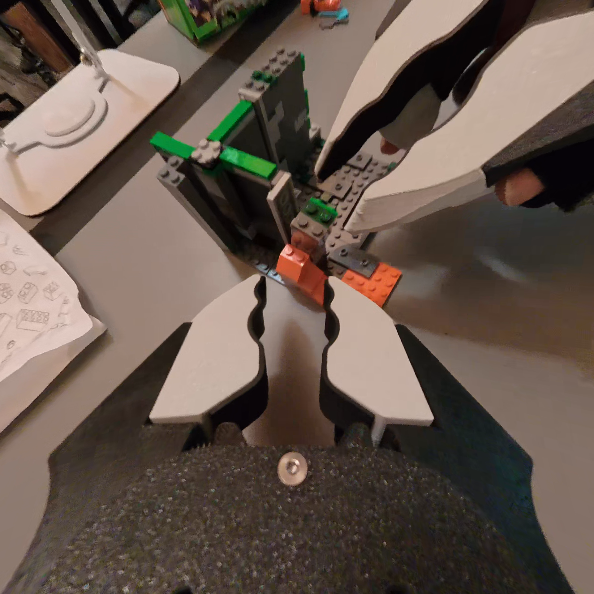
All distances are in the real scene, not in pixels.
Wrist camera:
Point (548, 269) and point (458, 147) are thirteen centimetres apart.
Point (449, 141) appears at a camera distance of nine centimetres.
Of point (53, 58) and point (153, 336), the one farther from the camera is point (53, 58).
